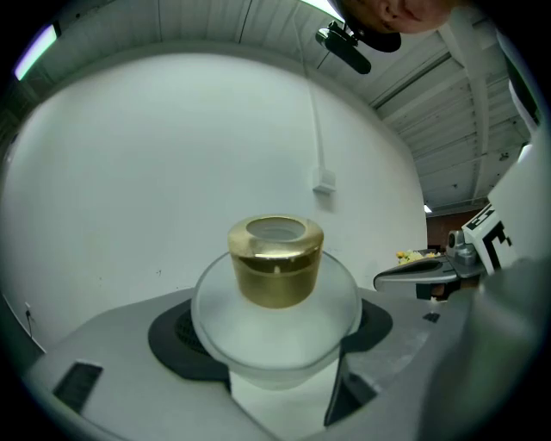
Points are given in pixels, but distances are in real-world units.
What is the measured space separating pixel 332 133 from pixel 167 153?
72.5cm

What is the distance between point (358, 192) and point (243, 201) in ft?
1.81

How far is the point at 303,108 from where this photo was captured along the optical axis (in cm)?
52.2

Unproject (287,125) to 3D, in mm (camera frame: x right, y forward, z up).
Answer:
(50, 470, 398)

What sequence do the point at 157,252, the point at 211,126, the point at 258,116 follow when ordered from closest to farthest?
the point at 157,252, the point at 211,126, the point at 258,116

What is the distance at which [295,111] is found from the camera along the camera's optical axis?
0.50 m

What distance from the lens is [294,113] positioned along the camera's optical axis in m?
0.50

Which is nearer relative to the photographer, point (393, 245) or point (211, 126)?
point (211, 126)

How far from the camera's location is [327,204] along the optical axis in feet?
1.60

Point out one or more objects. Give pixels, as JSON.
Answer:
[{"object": "bottle", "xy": [276, 283]}]

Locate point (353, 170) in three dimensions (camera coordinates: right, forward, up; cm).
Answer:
(39.6, 58.4, 25.9)

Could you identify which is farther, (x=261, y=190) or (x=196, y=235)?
(x=261, y=190)

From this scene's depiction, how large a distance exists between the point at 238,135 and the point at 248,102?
0.657 ft

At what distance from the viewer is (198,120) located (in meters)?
0.34

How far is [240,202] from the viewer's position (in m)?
0.37

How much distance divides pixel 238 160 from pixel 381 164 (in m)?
0.96

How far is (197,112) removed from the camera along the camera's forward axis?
34.2 centimetres

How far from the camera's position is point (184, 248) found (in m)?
0.30
